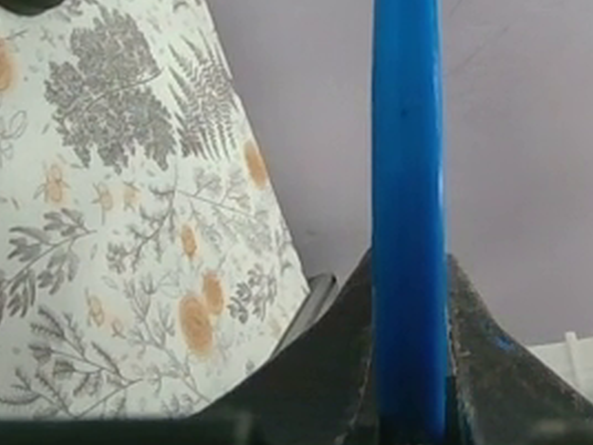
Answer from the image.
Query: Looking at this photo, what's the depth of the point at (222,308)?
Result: Estimated at 59.3cm.
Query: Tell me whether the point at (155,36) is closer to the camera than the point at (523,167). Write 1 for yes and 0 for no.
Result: 1
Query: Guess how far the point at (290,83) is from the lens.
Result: The depth is 78.0cm.
